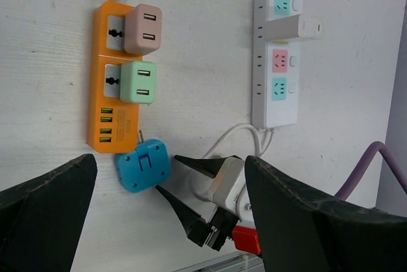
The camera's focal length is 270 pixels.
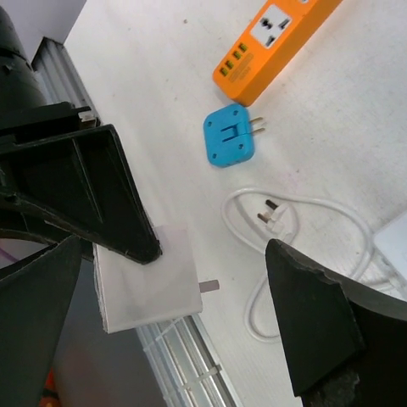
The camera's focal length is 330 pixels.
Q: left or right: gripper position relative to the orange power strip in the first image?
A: Right
